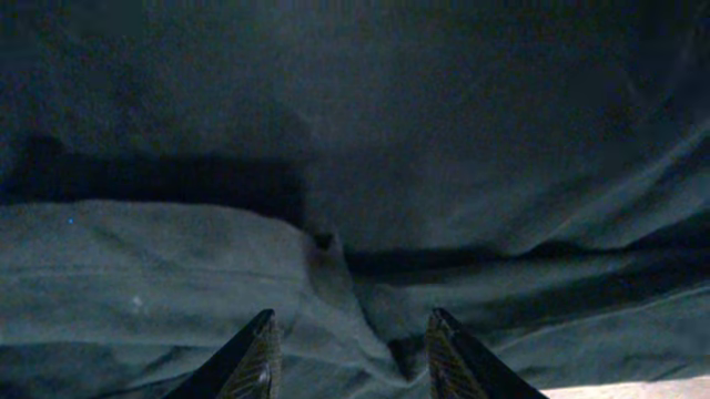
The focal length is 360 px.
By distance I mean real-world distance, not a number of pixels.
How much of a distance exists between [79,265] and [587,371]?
0.22m

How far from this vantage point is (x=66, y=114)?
11.4 cm

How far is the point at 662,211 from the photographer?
16.8 cm

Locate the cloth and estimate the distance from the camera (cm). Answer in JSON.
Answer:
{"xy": [445, 132], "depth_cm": 14.0}

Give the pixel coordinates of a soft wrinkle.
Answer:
(332,276)

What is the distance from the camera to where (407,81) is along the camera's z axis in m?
0.13

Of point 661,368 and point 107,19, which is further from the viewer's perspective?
point 661,368

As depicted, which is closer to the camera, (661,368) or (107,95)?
(107,95)

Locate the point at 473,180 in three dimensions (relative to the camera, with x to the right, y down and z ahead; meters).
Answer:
(0.047, -0.008, 0.146)

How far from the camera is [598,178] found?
15.8cm

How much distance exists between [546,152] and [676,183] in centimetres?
7.3

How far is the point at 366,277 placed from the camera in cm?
14.4

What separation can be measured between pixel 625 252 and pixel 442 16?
13.7 cm

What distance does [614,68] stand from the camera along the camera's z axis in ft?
0.48

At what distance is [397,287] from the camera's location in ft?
0.47

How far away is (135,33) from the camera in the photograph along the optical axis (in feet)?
0.37

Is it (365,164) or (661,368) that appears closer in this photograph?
(365,164)

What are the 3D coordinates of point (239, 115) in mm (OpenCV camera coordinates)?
(-41, -29, 124)
